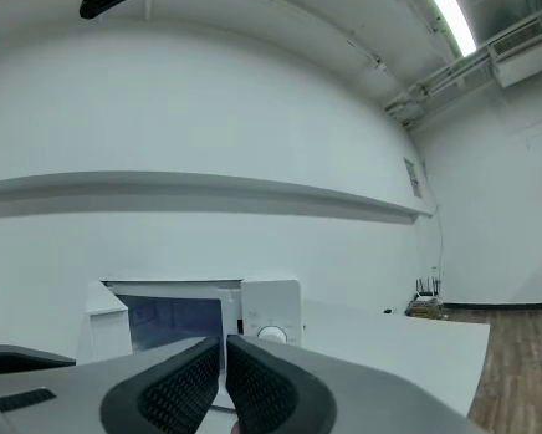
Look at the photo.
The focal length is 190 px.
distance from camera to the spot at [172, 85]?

That's 3.0 ft.

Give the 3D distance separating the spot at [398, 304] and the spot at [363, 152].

It's about 5.3 ft.

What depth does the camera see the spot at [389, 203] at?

5.9 ft.

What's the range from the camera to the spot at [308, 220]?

It's roughly 4.4 ft from the lens.

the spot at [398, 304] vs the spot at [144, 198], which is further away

Looks like the spot at [398, 304].

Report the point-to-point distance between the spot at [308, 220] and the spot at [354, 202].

The distance is about 1.9 ft.

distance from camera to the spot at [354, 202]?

Estimated at 5.4 ft.

